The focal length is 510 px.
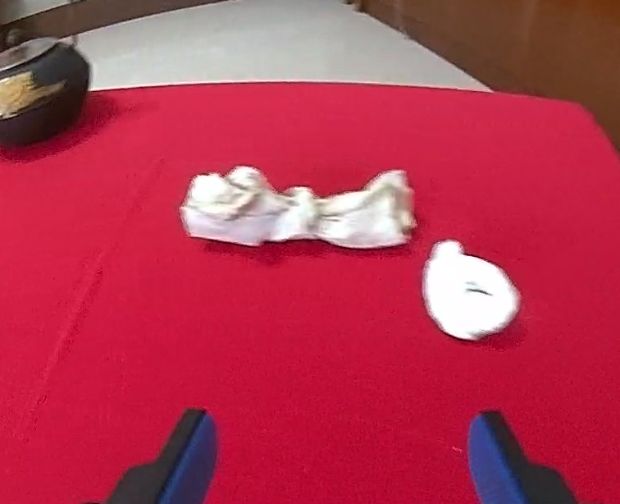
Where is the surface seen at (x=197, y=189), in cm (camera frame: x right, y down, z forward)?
(-7.6, -4.3, 33.1)

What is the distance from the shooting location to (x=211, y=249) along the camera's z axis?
34.0cm

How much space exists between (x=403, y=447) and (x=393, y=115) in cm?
34.4

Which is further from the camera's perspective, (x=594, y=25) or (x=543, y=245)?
(x=594, y=25)

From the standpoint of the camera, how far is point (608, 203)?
36.9 centimetres

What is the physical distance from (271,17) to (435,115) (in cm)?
207.8

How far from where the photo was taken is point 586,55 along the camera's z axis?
1.147 m

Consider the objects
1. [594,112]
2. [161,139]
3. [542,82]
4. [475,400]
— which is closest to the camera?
[475,400]

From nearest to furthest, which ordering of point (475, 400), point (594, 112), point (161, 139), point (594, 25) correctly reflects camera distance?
point (475, 400) < point (161, 139) < point (594, 25) < point (594, 112)

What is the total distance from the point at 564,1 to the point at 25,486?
151.8cm

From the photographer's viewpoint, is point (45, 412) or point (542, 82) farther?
point (542, 82)

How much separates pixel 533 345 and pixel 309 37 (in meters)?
2.008

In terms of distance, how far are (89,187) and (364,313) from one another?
271 millimetres

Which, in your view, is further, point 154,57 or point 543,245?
point 154,57

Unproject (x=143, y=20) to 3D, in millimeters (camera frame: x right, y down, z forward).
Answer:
(-914, -1270, 2421)

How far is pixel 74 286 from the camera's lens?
321 millimetres

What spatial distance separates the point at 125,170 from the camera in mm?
426

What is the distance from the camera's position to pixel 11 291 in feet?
1.047

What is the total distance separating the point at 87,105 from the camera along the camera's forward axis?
21.31 inches

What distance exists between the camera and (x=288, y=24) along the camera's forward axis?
2.183 metres

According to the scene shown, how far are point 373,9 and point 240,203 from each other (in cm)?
220.4

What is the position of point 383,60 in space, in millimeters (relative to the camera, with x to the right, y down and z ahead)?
(271, -734, 1801)

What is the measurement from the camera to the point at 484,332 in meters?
0.265
